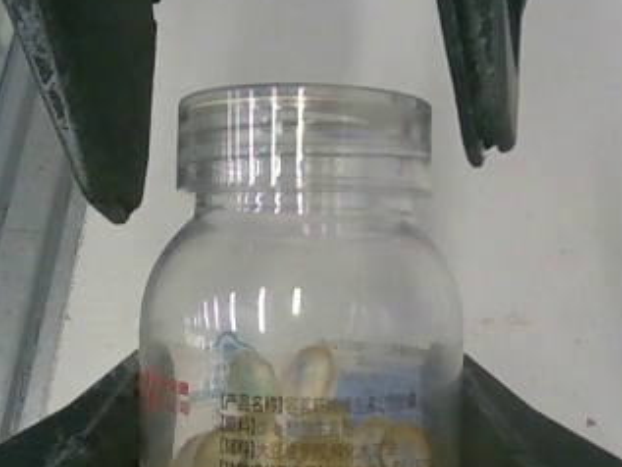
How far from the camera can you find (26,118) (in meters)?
0.398

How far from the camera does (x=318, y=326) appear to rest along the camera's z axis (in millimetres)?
100

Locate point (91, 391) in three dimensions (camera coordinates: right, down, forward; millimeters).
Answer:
(-34, 25, 118)

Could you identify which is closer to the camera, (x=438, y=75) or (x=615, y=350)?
(x=615, y=350)

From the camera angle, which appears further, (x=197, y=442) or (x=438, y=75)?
(x=438, y=75)

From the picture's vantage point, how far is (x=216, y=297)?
104mm

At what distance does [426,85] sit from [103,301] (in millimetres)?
192

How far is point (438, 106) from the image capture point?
15.24 inches

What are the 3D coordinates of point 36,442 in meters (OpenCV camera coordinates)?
(-0.035, 0.026, 0.095)

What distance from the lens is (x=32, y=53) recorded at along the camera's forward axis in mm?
128

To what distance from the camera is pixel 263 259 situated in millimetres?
103

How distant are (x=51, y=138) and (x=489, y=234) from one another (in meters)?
0.223

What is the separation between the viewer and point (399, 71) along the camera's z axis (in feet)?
1.305

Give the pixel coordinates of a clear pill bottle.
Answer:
(299, 448)

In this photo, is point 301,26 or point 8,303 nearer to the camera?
point 8,303

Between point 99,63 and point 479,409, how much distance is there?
8.8 centimetres

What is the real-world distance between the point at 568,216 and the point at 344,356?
283mm

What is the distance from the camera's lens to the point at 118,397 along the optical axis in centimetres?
11.4
